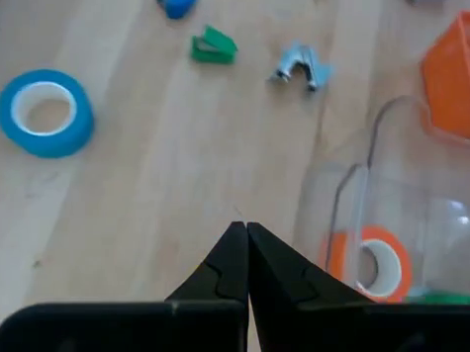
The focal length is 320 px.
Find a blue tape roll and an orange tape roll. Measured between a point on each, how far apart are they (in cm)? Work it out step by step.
Blue tape roll: pixel (44, 84), depth ≈ 23.3 cm
Orange tape roll: pixel (388, 289), depth ≈ 24.6 cm
Gap across the image ≈ 30.2 cm
Depth gap = 24.6 - 23.3 = 1.3 cm
Straight-line distance = √(gap across the image² + depth gap²) = √(30.2² + 1.3²) = 30.2 cm
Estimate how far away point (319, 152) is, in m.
0.290
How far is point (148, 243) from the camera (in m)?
0.245
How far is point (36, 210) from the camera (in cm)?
23.5
